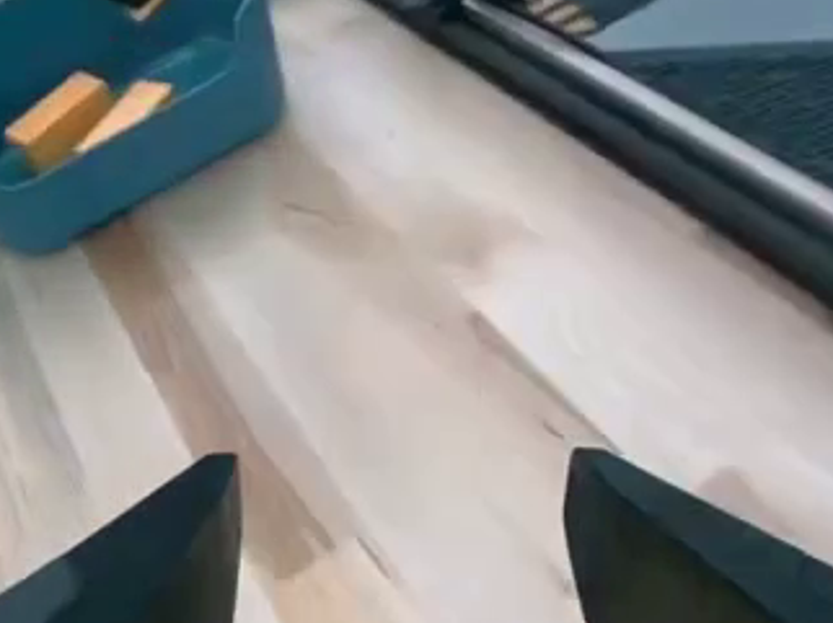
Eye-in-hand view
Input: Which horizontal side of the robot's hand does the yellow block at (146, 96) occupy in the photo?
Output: left
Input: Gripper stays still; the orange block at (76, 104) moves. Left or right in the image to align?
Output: right
